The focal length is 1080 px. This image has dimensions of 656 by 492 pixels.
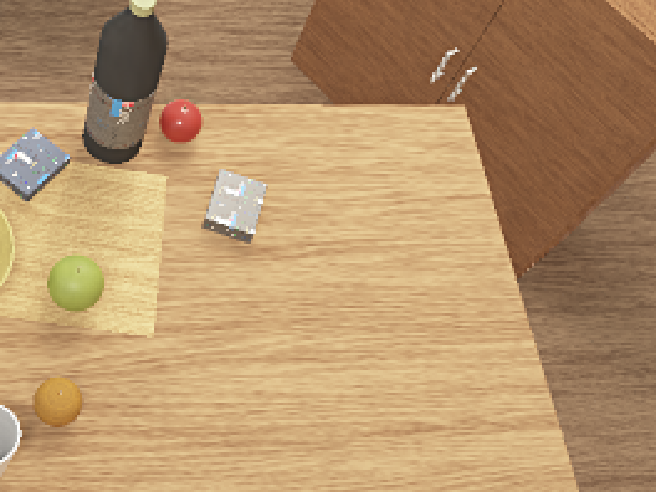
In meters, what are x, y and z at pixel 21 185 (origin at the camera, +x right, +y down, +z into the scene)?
(-0.422, -0.083, 1.450)

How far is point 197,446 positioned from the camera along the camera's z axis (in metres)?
1.376

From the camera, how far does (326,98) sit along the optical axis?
2.898m

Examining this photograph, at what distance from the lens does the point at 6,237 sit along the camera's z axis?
136.4 centimetres

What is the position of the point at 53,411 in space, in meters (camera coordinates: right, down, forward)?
(-0.332, 0.202, 1.288)

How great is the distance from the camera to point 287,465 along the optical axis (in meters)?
1.401

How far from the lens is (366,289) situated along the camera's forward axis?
1561 mm

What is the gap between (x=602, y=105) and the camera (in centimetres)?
229.7

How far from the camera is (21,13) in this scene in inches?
107.86

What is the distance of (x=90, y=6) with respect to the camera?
2817 mm

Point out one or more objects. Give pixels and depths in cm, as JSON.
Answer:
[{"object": "bottle", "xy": [125, 80], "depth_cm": 136.4}, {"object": "box", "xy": [28, 165], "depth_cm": 146.8}]

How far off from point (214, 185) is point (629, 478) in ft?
4.927
